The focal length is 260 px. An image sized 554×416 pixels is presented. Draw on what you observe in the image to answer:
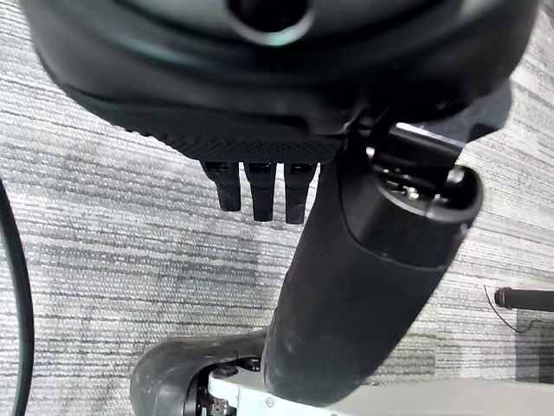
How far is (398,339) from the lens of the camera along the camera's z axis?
0.227 feet

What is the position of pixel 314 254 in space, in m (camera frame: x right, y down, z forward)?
(0.006, 0.009, 0.063)

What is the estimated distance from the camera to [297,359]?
0.084m

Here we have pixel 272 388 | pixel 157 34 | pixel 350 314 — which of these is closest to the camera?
pixel 157 34

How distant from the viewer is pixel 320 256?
62mm

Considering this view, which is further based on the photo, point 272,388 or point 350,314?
point 272,388

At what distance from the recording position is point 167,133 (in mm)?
65

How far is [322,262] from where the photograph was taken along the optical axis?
6.2 centimetres

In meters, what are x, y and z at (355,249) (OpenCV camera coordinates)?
(0.014, 0.006, 0.055)

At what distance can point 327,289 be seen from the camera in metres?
0.064

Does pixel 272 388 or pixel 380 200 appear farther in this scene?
pixel 272 388

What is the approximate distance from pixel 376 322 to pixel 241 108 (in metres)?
0.058

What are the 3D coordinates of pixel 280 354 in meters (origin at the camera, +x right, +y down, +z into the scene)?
(-0.003, 0.046, 0.088)

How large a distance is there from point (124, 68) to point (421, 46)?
0.158ft

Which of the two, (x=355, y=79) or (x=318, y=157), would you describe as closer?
(x=355, y=79)

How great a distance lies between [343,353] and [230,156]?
0.068 m

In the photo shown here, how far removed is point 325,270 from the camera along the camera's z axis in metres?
0.062

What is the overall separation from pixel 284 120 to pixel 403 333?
0.060 metres

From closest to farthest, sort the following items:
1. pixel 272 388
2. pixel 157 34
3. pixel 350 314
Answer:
pixel 157 34 < pixel 350 314 < pixel 272 388

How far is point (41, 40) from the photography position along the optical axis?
1.72 inches

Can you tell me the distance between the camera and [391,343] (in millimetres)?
70
